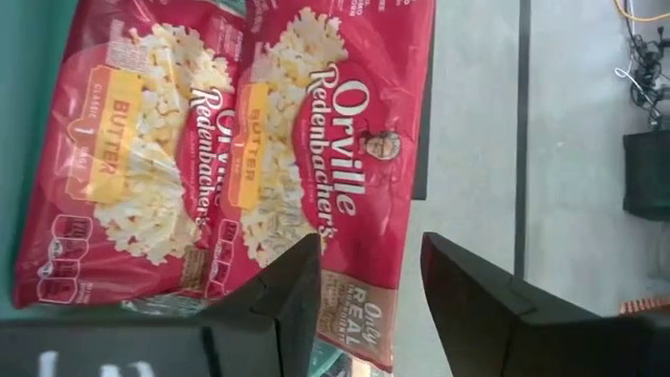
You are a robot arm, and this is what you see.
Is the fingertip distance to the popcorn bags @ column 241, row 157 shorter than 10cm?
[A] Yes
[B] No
A
